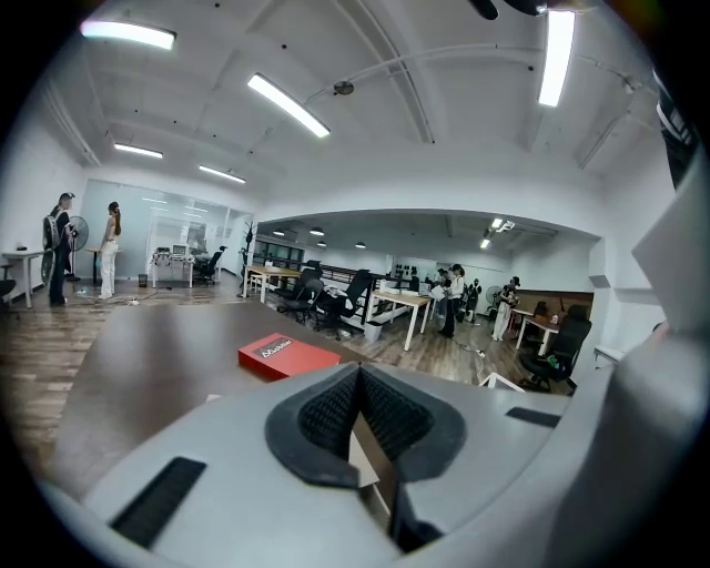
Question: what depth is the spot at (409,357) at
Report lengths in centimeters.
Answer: 208.4 centimeters

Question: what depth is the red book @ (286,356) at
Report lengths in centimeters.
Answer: 41.5 centimeters

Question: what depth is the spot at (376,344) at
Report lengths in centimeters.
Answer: 238.6 centimeters

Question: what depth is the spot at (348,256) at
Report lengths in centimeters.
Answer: 484.4 centimeters

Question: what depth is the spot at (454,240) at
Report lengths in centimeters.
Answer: 443.3 centimeters

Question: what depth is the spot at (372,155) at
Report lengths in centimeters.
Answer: 256.4 centimeters

